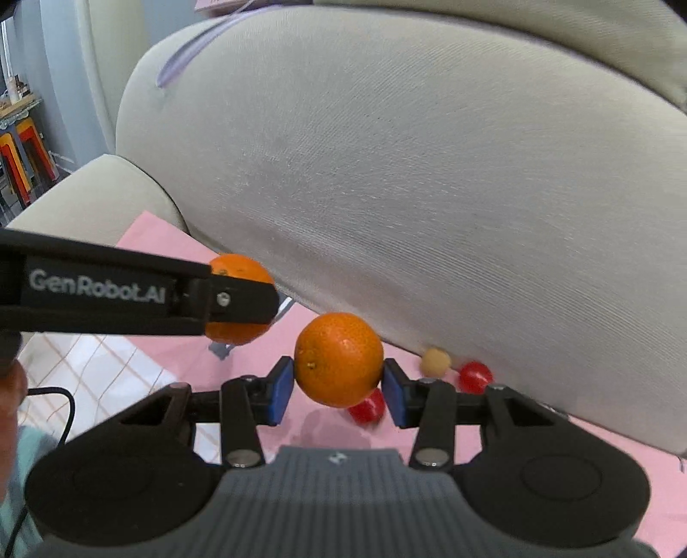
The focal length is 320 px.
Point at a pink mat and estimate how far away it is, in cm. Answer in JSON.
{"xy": [163, 241], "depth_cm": 34.6}
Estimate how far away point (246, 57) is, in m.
0.251
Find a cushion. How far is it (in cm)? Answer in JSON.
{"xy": [429, 171], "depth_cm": 21.9}
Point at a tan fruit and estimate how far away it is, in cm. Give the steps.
Location: (434, 361)
Endpoints: (420, 362), (452, 363)
Size in the image = √((452 − 420)² + (363 − 362)²) = 32 px
True size ≈ 2.8 cm
Depth = focal length × true size ÷ size in the image = 320 × 2.8 ÷ 32 = 28.0 cm
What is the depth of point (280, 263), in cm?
33.0
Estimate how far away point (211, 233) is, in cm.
37.2
